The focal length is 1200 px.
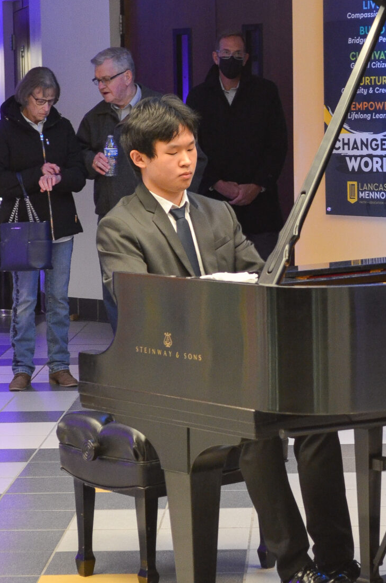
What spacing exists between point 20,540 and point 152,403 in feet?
4.27

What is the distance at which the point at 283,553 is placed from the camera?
299 centimetres

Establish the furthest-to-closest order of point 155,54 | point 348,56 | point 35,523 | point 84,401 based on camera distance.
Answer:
1. point 155,54
2. point 348,56
3. point 35,523
4. point 84,401

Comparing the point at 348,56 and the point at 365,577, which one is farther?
the point at 348,56

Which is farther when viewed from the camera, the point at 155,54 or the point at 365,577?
the point at 155,54

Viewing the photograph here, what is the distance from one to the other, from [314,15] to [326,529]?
3059mm

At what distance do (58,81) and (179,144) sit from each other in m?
5.43

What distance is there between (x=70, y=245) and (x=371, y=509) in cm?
340

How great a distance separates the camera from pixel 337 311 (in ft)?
7.69

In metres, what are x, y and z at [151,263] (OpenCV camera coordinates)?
(-0.11, -0.07, 3.07)

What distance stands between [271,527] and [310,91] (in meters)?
2.97

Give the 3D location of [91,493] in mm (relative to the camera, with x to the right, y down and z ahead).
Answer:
(-286, 567, 3395)

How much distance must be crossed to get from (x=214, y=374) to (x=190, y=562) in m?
0.49

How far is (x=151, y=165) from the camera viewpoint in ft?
10.2

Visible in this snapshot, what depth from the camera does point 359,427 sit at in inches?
104

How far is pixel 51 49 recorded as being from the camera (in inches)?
330

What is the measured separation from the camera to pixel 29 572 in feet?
11.4

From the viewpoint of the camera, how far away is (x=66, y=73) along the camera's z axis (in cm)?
826

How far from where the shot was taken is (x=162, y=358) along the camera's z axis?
259 cm

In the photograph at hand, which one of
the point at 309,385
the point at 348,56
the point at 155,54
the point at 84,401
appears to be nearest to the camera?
the point at 309,385

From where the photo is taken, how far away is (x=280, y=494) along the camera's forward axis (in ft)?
9.64

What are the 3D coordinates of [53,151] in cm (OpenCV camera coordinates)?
(-68, -69, 595)
